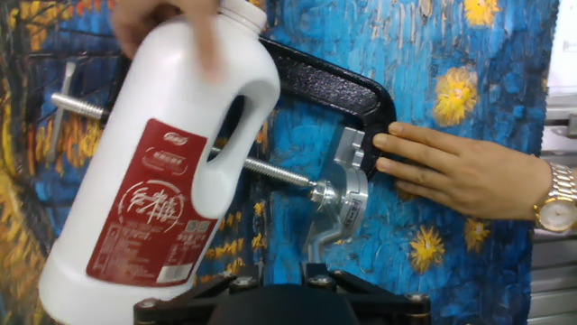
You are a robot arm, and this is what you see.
distance from camera to the white jug located at (154,171): 307 mm
Euclidean distance the red label located at (148,208) to the white jug located at (154,171): 30 mm
Euclidean distance the spot at (543,269) to the spot at (468,38): 329 mm
farther of the red label located at (148,208) and the spot at (355,78): the spot at (355,78)
the spot at (508,104) camera range: 486 mm
